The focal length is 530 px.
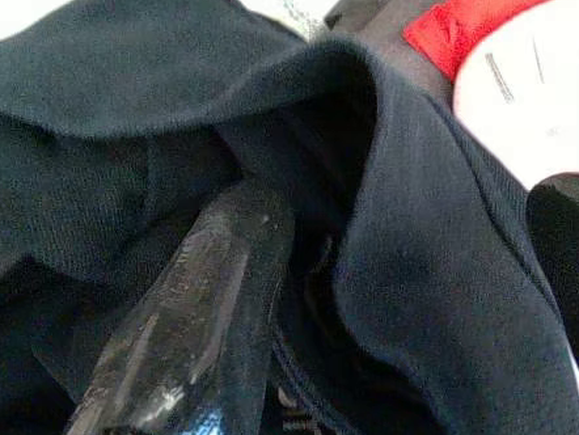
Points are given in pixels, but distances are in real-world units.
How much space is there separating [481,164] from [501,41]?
1.913 feet

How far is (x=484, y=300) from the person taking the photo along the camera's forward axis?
102 mm

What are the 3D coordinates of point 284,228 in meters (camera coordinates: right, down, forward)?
(-0.001, 0.002, 0.091)

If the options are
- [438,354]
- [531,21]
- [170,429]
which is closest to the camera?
[170,429]

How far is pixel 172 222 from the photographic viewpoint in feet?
0.339

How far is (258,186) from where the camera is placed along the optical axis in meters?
0.095

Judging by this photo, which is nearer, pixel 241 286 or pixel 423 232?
pixel 241 286

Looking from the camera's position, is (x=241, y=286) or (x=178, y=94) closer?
(x=241, y=286)

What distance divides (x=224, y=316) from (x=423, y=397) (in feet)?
0.165

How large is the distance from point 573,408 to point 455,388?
1.9cm

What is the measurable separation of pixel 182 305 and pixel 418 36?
74.5 cm

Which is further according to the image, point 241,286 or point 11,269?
point 11,269

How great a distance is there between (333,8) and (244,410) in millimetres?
1175

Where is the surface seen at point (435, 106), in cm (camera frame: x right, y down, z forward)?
(3.3, -2.5, 11.8)

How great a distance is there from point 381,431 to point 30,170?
0.266 ft

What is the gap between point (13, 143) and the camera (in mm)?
104

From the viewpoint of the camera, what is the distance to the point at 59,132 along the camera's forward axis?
9.7 centimetres

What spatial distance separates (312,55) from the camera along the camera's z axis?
96mm

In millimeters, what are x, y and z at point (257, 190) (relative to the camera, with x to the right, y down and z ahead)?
(-5, -5, 94)

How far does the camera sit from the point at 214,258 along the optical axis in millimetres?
71

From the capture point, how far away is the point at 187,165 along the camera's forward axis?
0.341ft

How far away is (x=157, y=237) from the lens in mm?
102

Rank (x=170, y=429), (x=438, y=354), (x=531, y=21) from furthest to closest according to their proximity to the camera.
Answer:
(x=531, y=21) > (x=438, y=354) > (x=170, y=429)
